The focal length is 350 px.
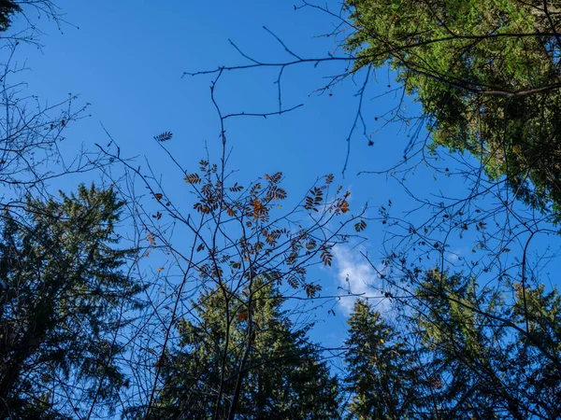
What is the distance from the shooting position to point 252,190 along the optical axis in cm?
385

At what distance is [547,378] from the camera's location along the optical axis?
3820mm

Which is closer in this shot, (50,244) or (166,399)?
(50,244)

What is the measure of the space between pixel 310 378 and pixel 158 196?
942cm

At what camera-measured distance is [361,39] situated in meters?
4.82

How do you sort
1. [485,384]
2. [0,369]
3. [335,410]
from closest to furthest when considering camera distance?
[485,384]
[0,369]
[335,410]

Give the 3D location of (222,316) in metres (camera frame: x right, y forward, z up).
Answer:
(-0.94, 5.61, -1.72)

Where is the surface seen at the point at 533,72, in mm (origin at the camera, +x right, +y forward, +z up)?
(3229, 4469, 1761)

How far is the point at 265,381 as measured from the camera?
10.1 m

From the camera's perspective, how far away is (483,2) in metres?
5.05

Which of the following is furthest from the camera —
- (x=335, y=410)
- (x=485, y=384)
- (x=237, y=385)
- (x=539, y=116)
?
(x=335, y=410)

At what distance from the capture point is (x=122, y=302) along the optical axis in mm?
3486

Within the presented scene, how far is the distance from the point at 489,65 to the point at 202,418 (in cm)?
571

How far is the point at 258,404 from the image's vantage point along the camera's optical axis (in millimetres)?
8258

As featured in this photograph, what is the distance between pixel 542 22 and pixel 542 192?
3.06 meters

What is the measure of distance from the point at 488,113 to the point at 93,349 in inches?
270

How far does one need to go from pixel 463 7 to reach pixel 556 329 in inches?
209

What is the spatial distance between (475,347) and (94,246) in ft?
22.3

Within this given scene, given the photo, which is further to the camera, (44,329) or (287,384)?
(287,384)

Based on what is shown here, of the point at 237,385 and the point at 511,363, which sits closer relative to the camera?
the point at 237,385

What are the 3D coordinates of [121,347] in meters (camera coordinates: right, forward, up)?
(-1.60, 3.52, -1.39)

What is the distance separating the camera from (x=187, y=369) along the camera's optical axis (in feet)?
15.1

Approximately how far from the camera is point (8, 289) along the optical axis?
401cm
